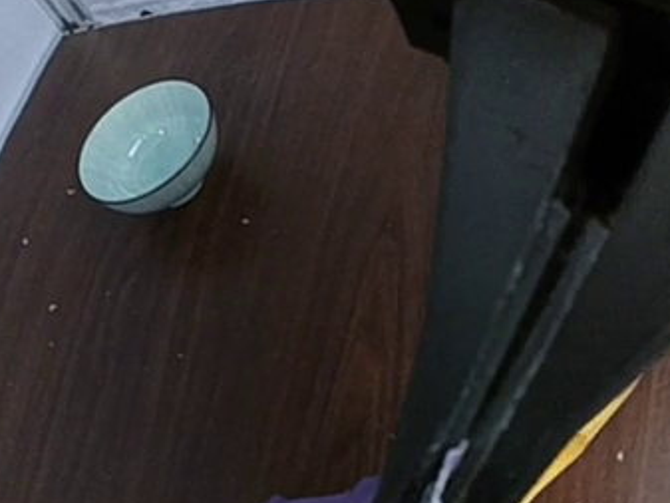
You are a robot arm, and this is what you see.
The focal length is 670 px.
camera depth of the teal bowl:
0.51 metres
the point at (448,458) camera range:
0.08 metres
